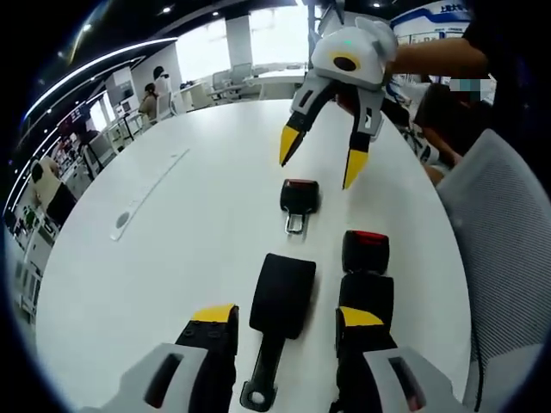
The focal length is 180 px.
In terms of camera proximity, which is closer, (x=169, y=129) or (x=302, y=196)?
(x=302, y=196)

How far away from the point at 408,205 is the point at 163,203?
1.359ft

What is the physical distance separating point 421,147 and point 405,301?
3.984 feet

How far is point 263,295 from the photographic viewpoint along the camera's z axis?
0.147 m

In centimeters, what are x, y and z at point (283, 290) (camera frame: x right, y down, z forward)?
(0.0, 6.1, 14.9)

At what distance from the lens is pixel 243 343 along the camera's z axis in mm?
143

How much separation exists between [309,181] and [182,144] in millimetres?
417

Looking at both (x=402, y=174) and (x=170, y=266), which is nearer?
(x=170, y=266)

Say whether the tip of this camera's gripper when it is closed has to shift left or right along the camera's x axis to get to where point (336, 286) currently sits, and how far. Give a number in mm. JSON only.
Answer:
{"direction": "right", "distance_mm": 51}

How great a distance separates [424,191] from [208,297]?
0.373 m

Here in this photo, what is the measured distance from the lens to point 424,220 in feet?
0.714

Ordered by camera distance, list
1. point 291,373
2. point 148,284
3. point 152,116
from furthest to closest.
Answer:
point 152,116 → point 148,284 → point 291,373

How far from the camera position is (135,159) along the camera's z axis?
433 mm

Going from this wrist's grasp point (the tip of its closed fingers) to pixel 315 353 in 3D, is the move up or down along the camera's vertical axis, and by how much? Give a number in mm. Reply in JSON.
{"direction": "down", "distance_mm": 65}

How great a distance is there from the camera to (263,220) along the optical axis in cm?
23.6

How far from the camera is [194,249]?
21.4cm

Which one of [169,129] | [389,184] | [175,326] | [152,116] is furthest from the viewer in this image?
[152,116]

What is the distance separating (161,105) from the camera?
6.572 feet

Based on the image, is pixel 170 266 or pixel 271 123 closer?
pixel 170 266

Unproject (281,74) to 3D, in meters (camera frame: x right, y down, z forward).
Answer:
(-0.025, -1.815, 1.745)

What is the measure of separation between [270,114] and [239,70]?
4.067 meters

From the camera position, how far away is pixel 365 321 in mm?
82

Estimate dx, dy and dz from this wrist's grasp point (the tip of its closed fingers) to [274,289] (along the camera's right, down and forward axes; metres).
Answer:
(-0.012, 0.002, 0.034)

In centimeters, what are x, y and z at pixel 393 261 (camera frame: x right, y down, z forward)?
(13.1, 4.9, 18.6)

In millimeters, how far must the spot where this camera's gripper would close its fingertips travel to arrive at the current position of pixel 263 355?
66

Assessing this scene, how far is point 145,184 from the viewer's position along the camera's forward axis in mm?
324

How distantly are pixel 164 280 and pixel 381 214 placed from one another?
0.993 feet
